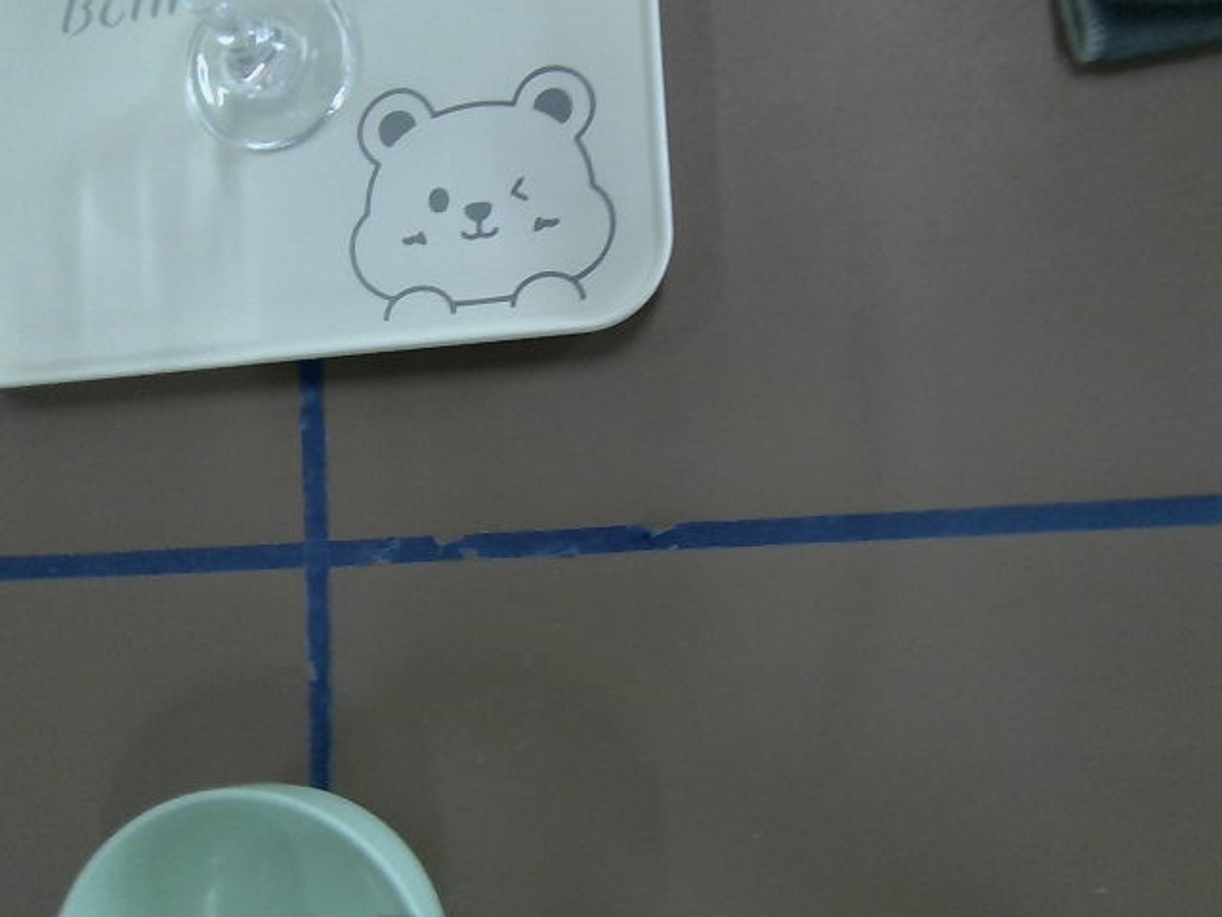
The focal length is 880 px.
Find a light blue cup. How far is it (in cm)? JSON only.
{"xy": [270, 849], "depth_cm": 32.5}
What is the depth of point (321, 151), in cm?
34.9
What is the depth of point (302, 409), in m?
0.346
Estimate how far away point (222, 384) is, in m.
0.352
